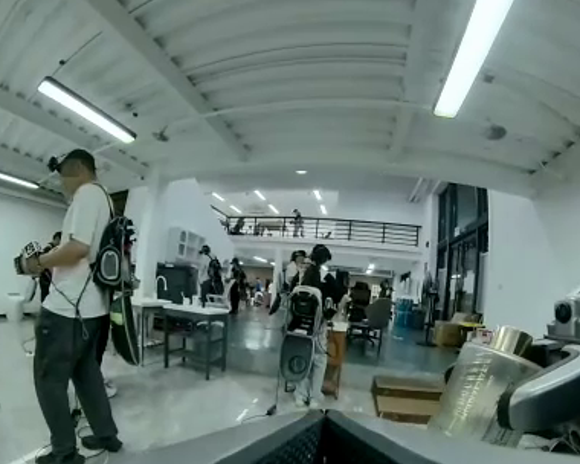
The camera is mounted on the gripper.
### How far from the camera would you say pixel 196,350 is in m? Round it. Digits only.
2.8

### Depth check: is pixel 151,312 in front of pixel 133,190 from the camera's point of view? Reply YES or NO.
YES

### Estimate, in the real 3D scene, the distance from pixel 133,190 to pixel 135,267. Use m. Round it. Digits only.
1.5

